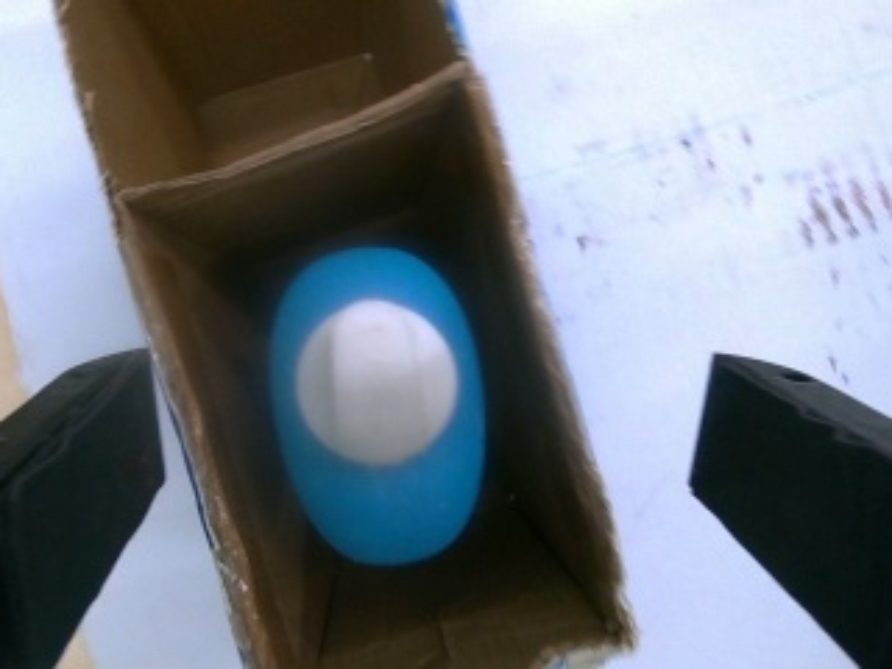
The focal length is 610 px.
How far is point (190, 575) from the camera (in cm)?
31.6
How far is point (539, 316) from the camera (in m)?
0.15
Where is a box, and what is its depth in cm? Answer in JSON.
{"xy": [190, 216], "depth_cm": 18.0}
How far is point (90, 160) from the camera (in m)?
0.32
